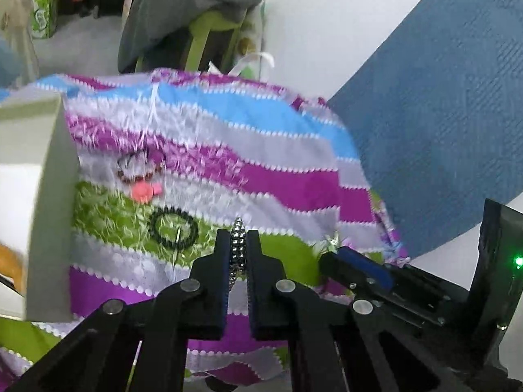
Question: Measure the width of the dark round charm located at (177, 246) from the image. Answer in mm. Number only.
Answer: 53

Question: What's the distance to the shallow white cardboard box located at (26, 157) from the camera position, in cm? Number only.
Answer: 21.3

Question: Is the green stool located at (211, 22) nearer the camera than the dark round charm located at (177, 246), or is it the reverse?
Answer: dark round charm

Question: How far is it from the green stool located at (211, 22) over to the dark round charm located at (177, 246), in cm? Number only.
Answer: 59.1

